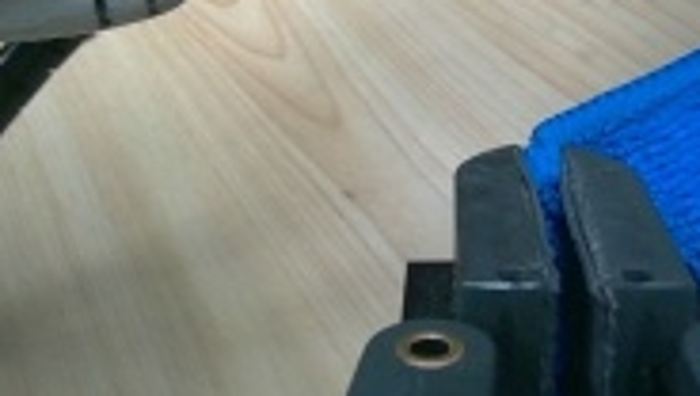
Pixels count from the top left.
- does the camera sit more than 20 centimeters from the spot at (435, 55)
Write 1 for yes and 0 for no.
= 1
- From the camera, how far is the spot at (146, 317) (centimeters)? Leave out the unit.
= 21.5
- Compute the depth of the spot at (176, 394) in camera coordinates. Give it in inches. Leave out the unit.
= 7.8
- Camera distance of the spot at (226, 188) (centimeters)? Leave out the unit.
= 23.7
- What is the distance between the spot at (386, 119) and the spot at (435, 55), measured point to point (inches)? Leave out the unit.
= 1.2
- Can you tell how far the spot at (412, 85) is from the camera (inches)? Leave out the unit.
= 9.6
